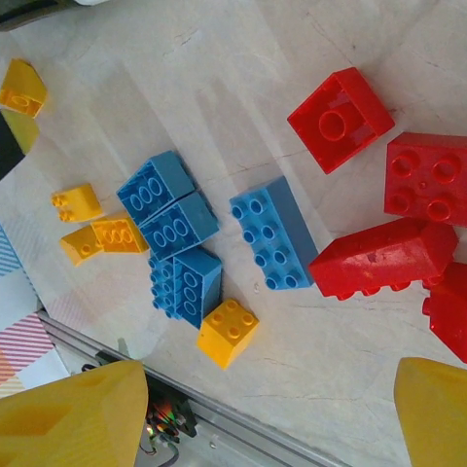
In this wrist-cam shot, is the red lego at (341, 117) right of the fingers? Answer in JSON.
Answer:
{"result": true}
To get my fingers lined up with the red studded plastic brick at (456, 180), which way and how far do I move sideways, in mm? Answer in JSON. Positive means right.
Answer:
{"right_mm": 72}
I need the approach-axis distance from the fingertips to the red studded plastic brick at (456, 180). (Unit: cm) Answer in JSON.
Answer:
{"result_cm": 7.1}
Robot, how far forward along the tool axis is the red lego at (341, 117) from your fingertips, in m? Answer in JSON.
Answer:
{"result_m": 0.096}
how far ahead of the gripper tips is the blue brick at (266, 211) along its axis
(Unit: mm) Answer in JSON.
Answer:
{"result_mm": 129}
